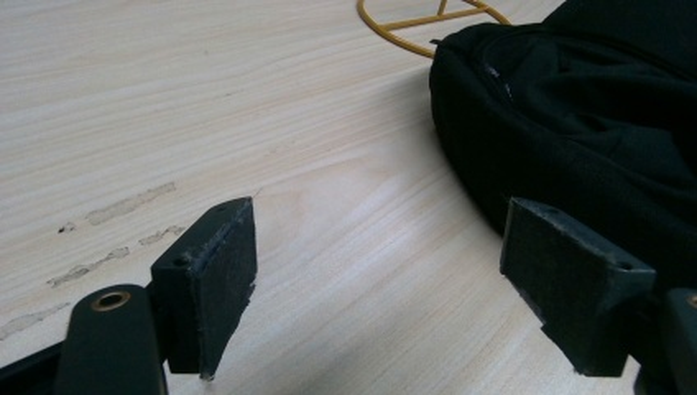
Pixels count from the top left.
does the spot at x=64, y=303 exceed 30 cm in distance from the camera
no
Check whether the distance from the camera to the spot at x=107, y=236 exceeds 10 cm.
yes
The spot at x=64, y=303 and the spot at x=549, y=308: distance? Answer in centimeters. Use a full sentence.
The real-world distance between the spot at x=64, y=303 and the spot at x=549, y=308 is approximately 16.8 cm.
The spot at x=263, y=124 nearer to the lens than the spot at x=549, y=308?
no
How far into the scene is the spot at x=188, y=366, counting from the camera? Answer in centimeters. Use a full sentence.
The spot at x=188, y=366 sits 7.0 cm from the camera.
